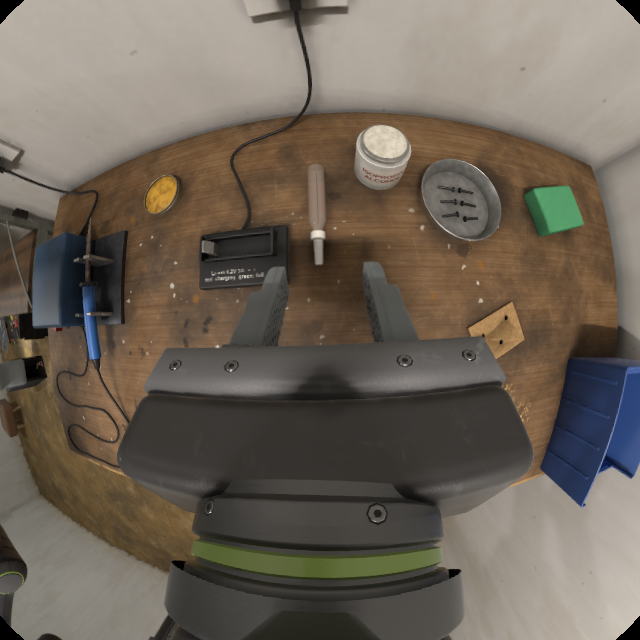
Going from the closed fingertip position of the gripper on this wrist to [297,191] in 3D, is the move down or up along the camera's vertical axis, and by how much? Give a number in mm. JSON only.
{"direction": "up", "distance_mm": 116}

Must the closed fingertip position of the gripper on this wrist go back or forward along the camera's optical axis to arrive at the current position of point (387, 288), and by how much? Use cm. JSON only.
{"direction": "back", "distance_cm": 3.6}

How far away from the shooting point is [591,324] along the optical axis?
240 millimetres

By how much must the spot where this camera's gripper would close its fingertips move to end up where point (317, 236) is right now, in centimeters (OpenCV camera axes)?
(-0.6, -5.6, 8.8)

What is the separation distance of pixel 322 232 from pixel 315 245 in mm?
15

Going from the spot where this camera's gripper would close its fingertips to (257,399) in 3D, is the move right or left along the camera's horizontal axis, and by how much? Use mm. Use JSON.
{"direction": "left", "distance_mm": 20}

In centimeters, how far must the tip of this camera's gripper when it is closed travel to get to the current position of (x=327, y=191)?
15.4

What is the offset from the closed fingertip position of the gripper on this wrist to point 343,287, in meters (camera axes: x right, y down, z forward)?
(0.021, -0.007, 0.104)

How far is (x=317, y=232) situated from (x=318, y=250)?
0.018 m

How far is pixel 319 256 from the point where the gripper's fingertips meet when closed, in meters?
0.099

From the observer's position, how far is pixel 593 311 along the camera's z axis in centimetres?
23.9

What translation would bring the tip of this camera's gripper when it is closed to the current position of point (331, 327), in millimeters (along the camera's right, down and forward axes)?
(9, 34, 106)

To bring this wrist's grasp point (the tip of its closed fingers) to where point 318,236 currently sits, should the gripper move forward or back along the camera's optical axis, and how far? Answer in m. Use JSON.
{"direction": "forward", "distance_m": 0.089}

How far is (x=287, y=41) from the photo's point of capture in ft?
0.481

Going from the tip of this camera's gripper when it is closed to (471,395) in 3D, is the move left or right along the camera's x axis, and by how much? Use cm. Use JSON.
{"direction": "right", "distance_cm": 3.6}

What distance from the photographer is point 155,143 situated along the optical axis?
272 millimetres

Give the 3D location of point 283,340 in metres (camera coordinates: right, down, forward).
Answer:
(-0.038, 0.021, 0.272)

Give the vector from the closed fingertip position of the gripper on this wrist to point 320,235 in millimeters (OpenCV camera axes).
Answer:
(-3, -57, 89)

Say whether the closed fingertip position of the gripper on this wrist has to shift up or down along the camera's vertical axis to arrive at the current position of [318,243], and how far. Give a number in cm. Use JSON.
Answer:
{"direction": "up", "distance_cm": 5.0}
